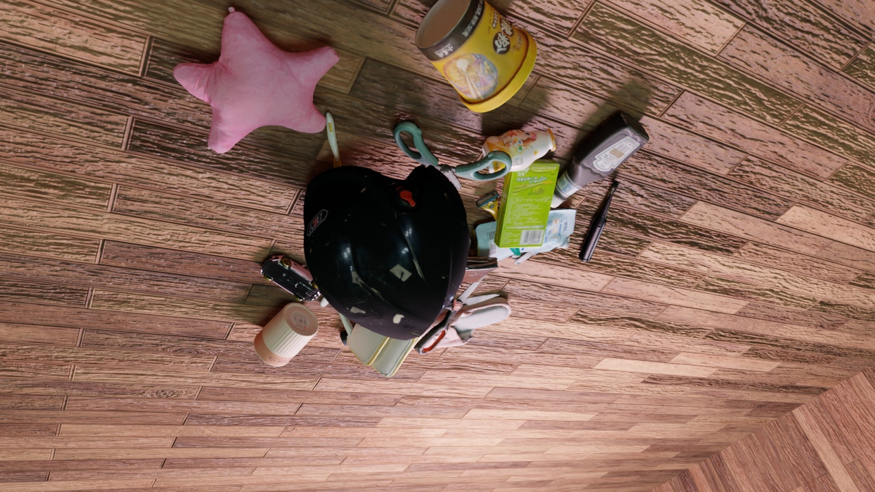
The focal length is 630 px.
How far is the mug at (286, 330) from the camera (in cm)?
121.6
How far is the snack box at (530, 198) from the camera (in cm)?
106.2
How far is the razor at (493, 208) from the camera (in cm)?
110.5
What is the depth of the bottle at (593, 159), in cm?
104.9
